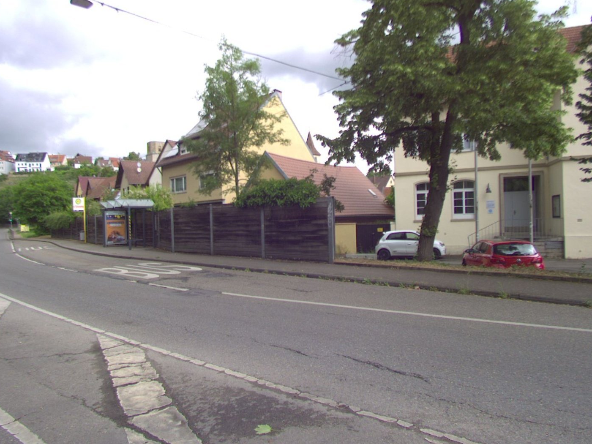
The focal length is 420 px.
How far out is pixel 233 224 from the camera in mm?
16361

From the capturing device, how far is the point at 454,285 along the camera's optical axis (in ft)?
30.0

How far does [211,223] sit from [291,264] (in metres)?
5.02

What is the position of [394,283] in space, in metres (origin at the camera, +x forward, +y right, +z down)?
(9.80, 2.22, 1.36)

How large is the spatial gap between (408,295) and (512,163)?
18170mm

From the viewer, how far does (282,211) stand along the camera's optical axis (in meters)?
14.7

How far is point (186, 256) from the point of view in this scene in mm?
17596

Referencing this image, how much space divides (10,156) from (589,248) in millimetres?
39935

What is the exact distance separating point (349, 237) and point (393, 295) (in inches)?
703

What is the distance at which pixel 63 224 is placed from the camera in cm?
3891

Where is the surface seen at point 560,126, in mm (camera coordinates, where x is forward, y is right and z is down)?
(13125, 7693, -2731)

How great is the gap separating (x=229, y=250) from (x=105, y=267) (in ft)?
15.8

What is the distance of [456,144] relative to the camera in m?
15.2

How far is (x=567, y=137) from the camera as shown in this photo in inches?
510

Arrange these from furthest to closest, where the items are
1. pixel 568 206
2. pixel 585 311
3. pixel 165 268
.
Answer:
pixel 568 206, pixel 165 268, pixel 585 311

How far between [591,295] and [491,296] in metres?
1.54

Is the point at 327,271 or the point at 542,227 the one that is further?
the point at 542,227

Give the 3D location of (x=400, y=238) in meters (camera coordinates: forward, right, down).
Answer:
(23.03, 5.52, 0.87)

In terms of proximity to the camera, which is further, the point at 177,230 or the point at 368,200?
the point at 368,200

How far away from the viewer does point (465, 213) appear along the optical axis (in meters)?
24.6

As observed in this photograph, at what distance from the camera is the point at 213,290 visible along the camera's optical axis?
985cm

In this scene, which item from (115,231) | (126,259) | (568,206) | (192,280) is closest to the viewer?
(192,280)
